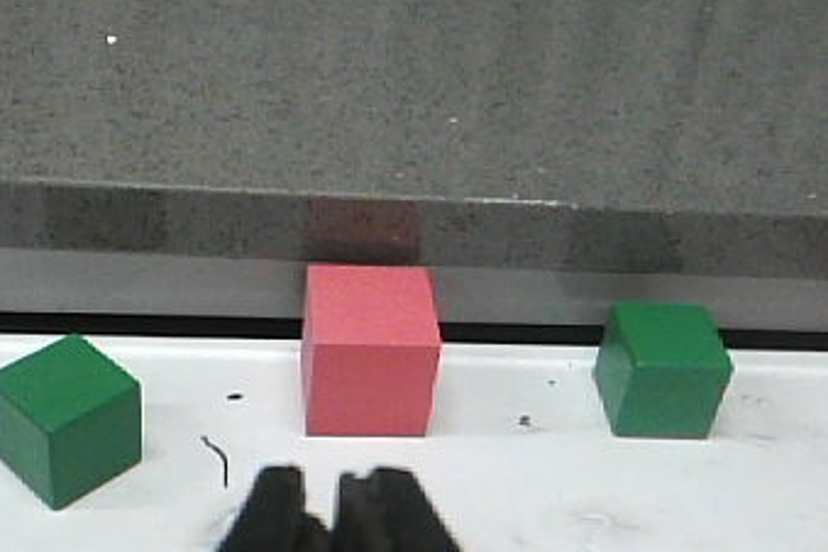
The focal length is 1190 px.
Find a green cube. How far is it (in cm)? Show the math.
Position in the image: (62, 404)
Endpoints: (34, 352), (99, 483)
Size in the image = √((99 − 34)² + (483 − 352)²) = 146 px
Physical size ≈ 6.5 cm
Depth = focal length × physical size / size in the image = 1190 × 6.5 / 146 = 53.0 cm
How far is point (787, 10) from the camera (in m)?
0.807
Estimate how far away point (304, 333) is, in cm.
59.9
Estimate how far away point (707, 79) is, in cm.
71.4
